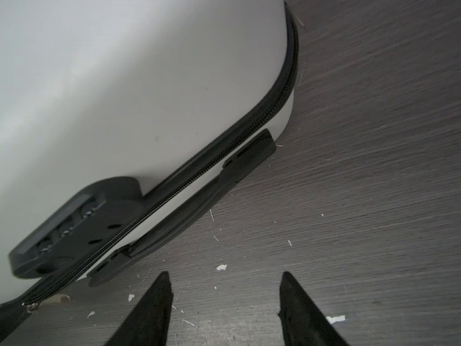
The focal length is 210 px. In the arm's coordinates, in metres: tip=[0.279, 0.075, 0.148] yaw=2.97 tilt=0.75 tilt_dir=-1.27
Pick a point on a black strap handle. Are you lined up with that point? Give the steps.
Black strap handle: at (187, 207)
Where the gripper would land if it went straight down: (276, 237)
Offset right in the picture ≈ -0.061 m
Offset up in the picture ≈ 0.030 m
Picture right, in the arm's axes = (cos(yaw), sin(yaw)) = (cos(2.97), sin(2.97)) = (-0.985, 0.171)
Picture up, in the arm's axes = (-sin(yaw), cos(yaw)) = (-0.171, -0.985)
Move = offset right × picture right + offset up × picture up = -0.061 × (-0.985, 0.171) + 0.030 × (-0.171, -0.985) = (0.055, -0.040) m
Target = tip + move = (0.279, 0.075) + (0.055, -0.040) = (0.334, 0.035) m
Distance to move = √(0.055² + (-0.040)²) = 0.068 m
Lined up (within 0.02 m)? 0.068 ≥ 0.02, so no
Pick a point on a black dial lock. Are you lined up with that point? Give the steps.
Black dial lock: at (72, 226)
Where the gripper would land if it went straight down: (276, 237)
Offset right in the picture ≈ -0.068 m
Offset up in the picture ≈ 0.023 m
Picture right, in the arm's axes = (cos(yaw), sin(yaw)) = (cos(2.97), sin(2.97)) = (-0.985, 0.171)
Picture up, in the arm's axes = (-sin(yaw), cos(yaw)) = (-0.171, -0.985)
Move = offset right × picture right + offset up × picture up = -0.068 × (-0.985, 0.171) + 0.023 × (-0.171, -0.985) = (0.063, -0.034) m
Target = tip + move = (0.279, 0.075) + (0.063, -0.034) = (0.342, 0.041) m
Distance to move = √(0.063² + (-0.034)²) = 0.072 m
Lined up (within 0.02 m)? 0.072 ≥ 0.02, so no
